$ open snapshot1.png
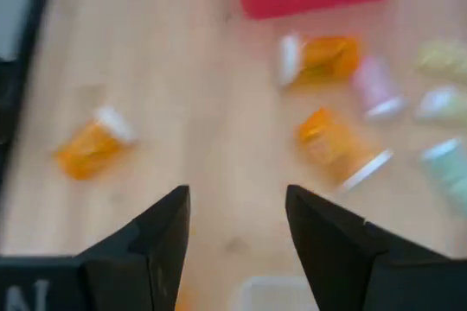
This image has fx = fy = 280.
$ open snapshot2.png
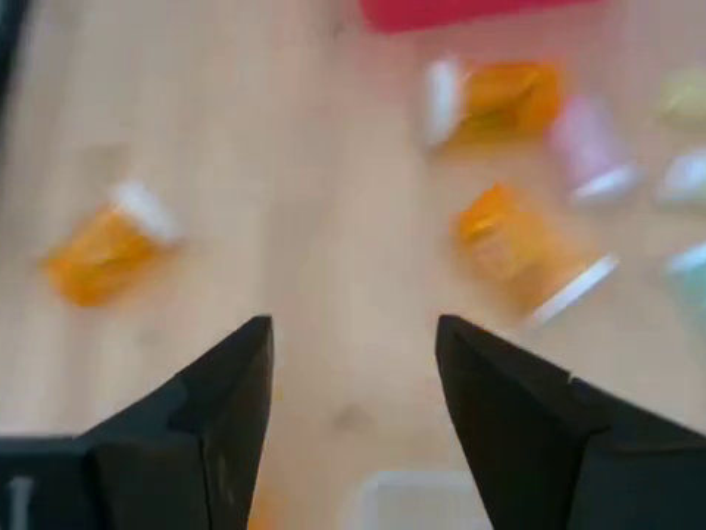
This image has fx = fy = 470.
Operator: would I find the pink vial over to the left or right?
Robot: right
